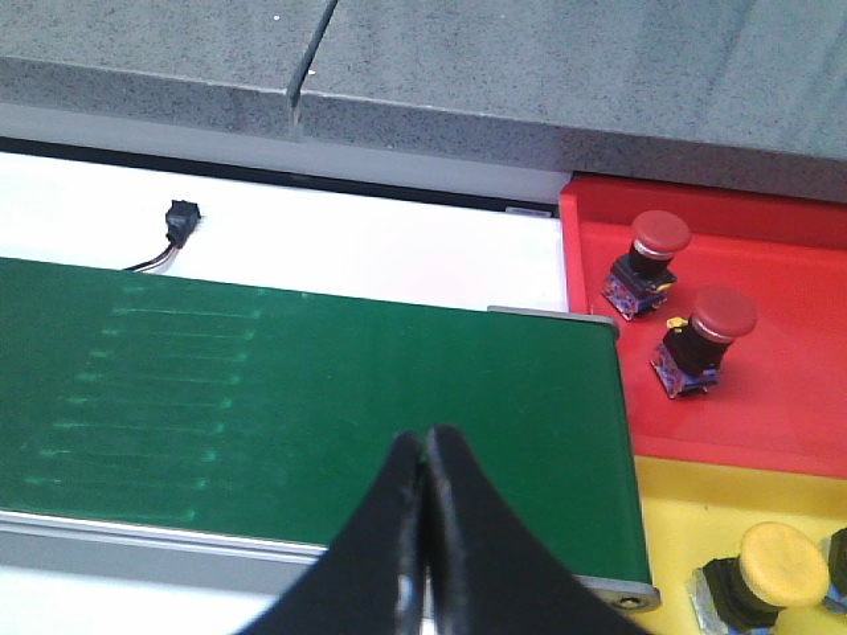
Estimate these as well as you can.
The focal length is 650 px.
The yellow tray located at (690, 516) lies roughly 0.318 m from the fingertips.
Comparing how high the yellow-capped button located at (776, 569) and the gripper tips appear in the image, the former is lower.
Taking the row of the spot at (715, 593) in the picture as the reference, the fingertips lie above it.
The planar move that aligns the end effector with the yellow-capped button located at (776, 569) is 0.155 m right and 0.140 m down.
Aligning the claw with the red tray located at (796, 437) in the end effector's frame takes 0.239 m right and 0.156 m down.
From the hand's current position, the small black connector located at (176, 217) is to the left.
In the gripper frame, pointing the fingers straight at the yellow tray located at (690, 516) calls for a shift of 0.155 m right and 0.179 m down.
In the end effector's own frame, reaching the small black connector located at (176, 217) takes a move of 0.190 m left, 0.044 m down and 0.400 m forward.
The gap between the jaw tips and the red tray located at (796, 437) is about 0.385 m.
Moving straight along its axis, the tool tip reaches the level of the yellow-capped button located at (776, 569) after 0.128 m.
